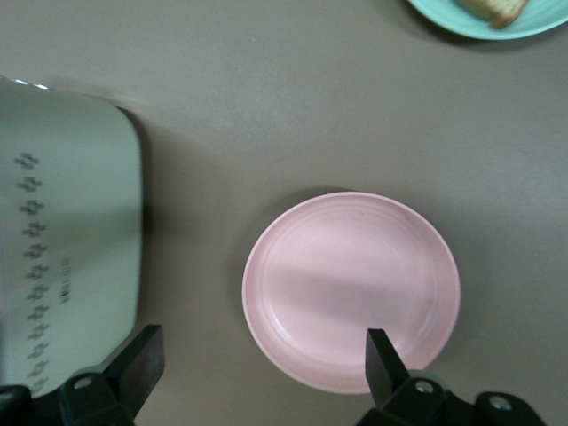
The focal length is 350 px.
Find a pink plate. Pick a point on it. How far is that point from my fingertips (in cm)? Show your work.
Where the fingertips would meet: at (265, 346), depth ≈ 16.4 cm
Pink plate: at (350, 289), depth ≈ 33.9 cm
Forward = object depth - fingertip depth = 33.9 - 16.4 = 17.5 cm
Right of the fingertips ≈ 7.3 cm
Down from the fingertips ≈ 1.0 cm
Straight-line distance = sqrt(forward^2 + right^2 + down^2) = sqrt(17.5^2 + 7.3^2 + 1.0^2) = 19.0 cm
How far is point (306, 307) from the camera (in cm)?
34.7
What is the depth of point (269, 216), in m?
0.334
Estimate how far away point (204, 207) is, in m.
0.337
